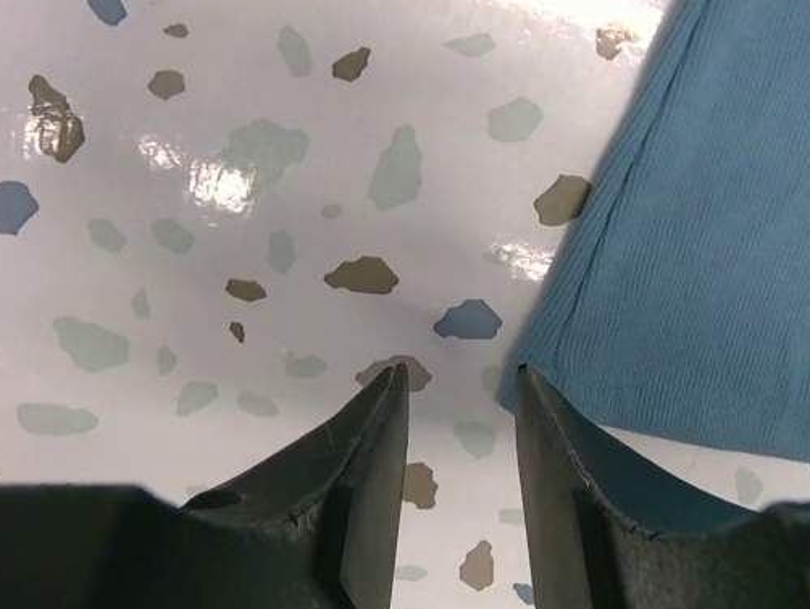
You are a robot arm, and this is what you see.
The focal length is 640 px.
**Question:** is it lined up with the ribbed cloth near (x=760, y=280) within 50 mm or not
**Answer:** no

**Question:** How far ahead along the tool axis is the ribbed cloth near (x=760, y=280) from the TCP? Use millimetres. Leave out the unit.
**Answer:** 42

